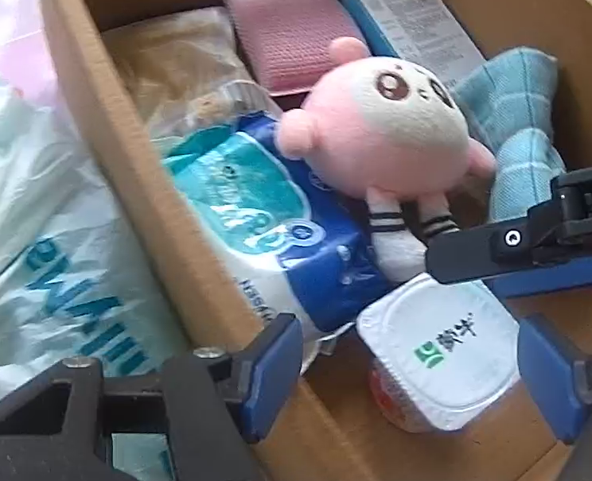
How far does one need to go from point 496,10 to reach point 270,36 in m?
0.159

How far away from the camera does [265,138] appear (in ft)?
0.990

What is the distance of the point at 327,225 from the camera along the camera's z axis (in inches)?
11.19

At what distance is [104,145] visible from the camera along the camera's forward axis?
237mm

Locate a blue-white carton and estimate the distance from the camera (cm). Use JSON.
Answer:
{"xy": [413, 20], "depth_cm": 38.9}

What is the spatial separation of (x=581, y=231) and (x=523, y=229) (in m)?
0.026

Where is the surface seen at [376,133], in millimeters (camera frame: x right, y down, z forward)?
(39, -52, 285)

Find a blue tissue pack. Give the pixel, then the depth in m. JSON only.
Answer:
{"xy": [262, 219], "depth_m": 0.276}

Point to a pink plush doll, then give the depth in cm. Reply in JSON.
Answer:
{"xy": [389, 123], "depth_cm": 28.3}

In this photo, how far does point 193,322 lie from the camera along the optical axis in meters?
0.208

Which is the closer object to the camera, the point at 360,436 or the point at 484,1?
the point at 360,436

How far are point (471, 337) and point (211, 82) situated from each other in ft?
0.684

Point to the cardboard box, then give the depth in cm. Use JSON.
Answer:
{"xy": [564, 28], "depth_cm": 33.5}

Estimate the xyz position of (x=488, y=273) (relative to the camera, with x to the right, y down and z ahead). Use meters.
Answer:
(0.065, 0.012, 0.194)

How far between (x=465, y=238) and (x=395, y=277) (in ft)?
0.309

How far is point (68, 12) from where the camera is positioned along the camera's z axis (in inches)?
9.26

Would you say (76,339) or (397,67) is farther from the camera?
(397,67)

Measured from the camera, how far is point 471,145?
1.069ft

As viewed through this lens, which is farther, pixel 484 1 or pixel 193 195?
pixel 484 1

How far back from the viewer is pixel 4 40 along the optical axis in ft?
1.229

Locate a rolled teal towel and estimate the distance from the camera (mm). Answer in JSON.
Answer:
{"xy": [516, 107], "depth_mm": 331}

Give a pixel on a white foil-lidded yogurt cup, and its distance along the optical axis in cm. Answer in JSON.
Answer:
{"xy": [445, 362], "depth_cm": 22.8}

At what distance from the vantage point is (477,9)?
38.8cm
